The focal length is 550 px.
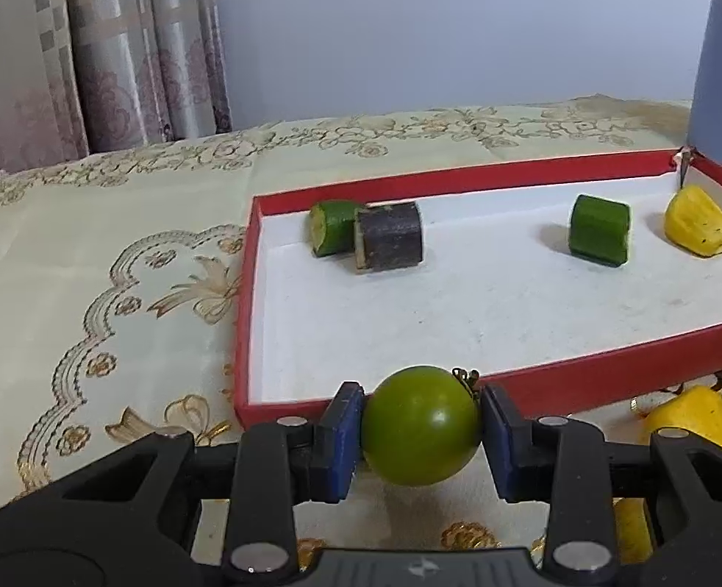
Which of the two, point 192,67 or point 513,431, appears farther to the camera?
point 192,67

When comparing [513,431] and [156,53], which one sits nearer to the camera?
[513,431]

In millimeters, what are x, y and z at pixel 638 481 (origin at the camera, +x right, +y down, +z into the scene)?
(50, 35, 88)

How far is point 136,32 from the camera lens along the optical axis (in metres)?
0.790

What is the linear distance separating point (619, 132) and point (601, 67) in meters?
0.600

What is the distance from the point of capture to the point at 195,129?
1032mm

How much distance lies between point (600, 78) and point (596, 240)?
2.867 ft

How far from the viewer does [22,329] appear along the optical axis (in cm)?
28.9

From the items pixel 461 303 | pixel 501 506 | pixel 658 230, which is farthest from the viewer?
pixel 658 230

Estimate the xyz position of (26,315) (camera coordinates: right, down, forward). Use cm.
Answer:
(-21.1, 1.6, 30.0)

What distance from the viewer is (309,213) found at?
0.338m

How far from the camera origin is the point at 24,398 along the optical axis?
238mm

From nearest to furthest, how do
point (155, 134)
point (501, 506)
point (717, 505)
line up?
point (717, 505)
point (501, 506)
point (155, 134)

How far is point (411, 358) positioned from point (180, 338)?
0.391 ft

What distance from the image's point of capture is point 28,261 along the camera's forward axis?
0.360 m

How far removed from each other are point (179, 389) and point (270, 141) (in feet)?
1.110

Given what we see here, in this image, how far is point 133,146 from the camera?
83.1 cm

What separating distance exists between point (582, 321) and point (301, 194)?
0.182 m

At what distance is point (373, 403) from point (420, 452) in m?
0.018

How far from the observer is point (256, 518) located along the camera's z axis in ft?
0.238

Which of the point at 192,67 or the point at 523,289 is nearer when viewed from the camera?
the point at 523,289

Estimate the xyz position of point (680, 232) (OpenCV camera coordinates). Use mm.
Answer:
(194, -36, 294)

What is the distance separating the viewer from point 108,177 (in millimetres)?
479
